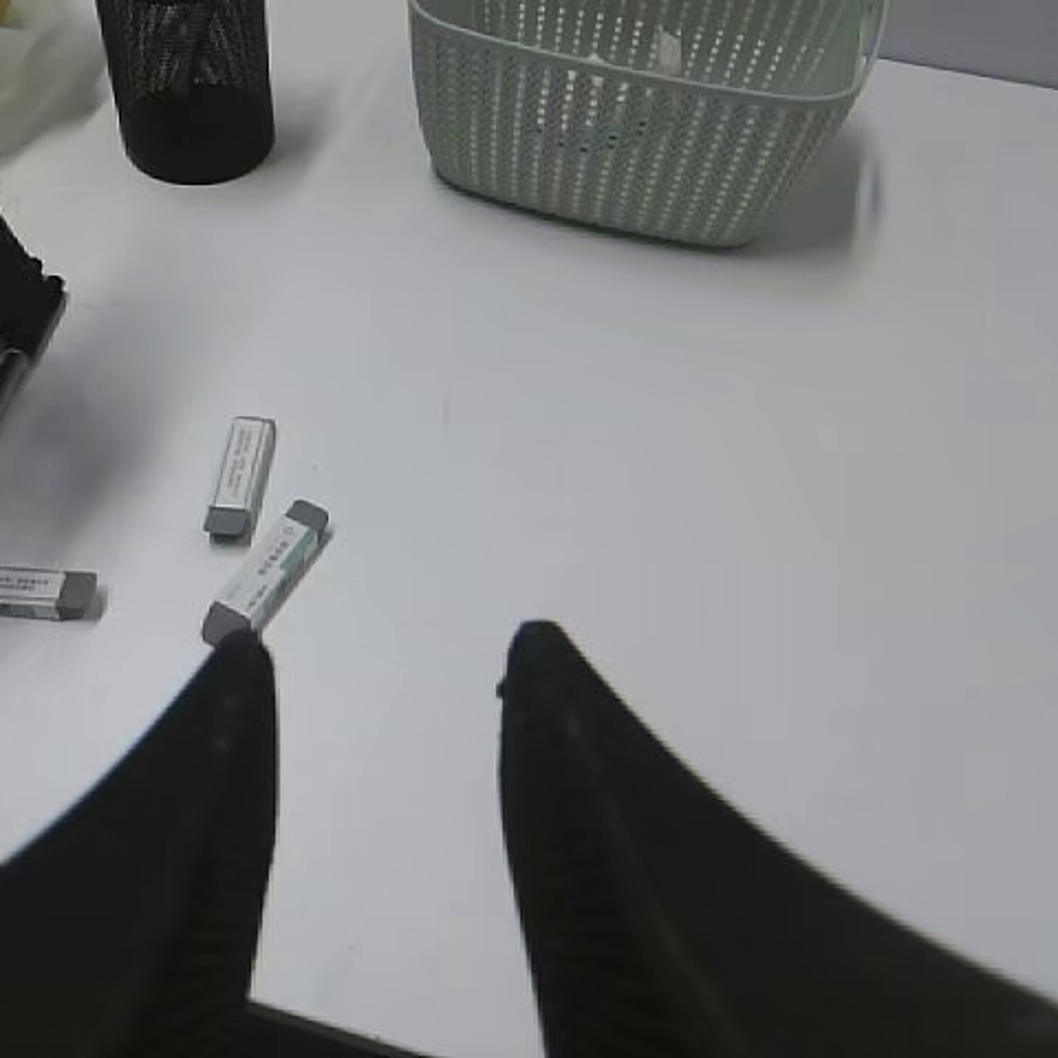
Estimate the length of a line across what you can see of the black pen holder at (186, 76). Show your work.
Real size ≈ 7.1 cm
Edges: (115, 95), (269, 84)
Size in pixels = √((269 - 115)² + (95 - 84)²) = 154 px
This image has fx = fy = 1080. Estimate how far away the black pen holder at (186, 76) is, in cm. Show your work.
Depth = focal length × real size / size in pixels = 1080 × 7.1 / 154 = 49.8 cm
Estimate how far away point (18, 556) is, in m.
0.387
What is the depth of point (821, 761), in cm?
34.8
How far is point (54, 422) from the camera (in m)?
0.425
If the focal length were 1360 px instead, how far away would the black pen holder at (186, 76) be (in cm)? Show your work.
Depth = focal length × real size / size in pixels = 1360 × 7.1 / 154 = 62.7 cm
